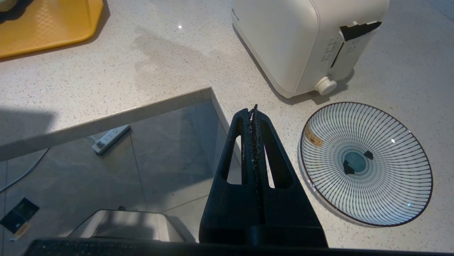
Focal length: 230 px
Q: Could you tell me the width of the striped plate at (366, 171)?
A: The physical width of the striped plate at (366, 171) comes out to 0.194 metres.
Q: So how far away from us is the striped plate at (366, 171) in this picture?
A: The scene depth at the striped plate at (366, 171) is 0.358 metres.
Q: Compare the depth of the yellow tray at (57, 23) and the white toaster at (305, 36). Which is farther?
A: Of the yellow tray at (57, 23) and the white toaster at (305, 36), the one with the larger depth is the yellow tray.
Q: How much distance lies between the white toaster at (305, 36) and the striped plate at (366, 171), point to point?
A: In the real scene, the white toaster at (305, 36) and the striped plate at (366, 171) are separated by 0.237 metres, point to point.
